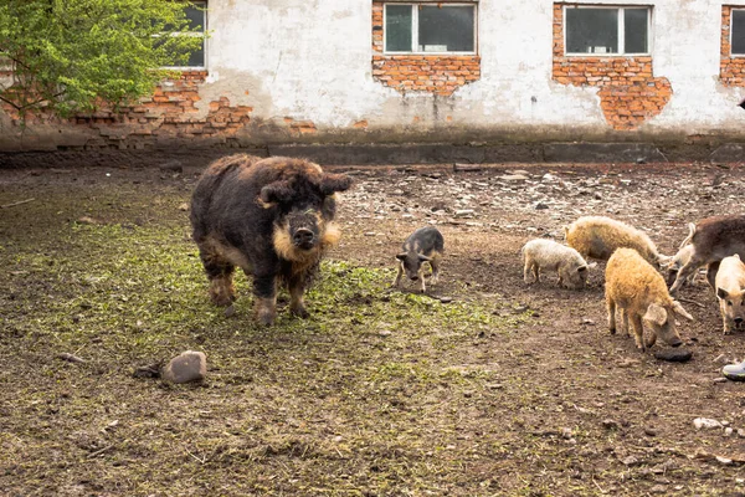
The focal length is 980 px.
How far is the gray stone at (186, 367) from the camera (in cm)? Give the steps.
Opposite edges: (161, 369), (206, 369)
Physical size ~ 28.1 cm
Size in the image = 206 - 161 = 45 px
Depth = focal length * physical size / size in the image = 980 * 28.1 / 45 = 612.0 cm
